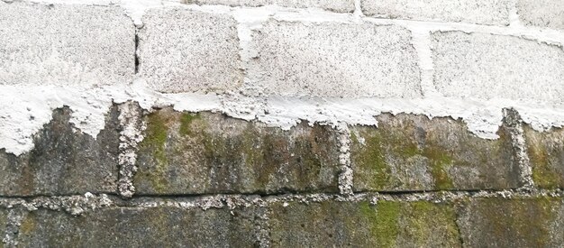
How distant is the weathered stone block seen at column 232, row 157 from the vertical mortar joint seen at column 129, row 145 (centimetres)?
About 20.5 centimetres

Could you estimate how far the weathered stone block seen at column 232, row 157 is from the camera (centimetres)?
About 194.7 centimetres

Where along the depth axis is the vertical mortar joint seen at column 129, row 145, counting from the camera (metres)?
About 1.899 metres

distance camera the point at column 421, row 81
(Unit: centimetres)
About 212.1 centimetres

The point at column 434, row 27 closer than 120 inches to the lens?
Yes

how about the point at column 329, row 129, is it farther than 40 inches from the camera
Yes

